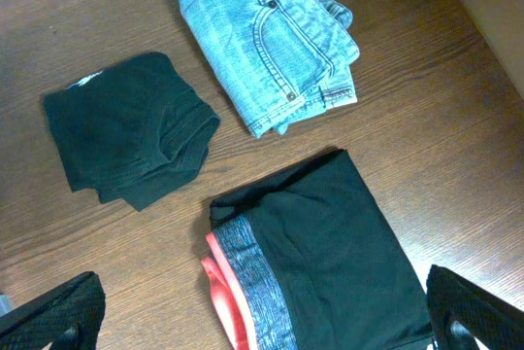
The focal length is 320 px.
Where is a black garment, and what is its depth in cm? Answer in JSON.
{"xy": [133, 122], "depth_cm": 33.6}
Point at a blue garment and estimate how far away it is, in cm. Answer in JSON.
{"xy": [279, 48], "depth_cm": 35.0}
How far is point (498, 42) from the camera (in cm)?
39.8
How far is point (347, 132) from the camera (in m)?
0.38
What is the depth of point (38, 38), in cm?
38.4
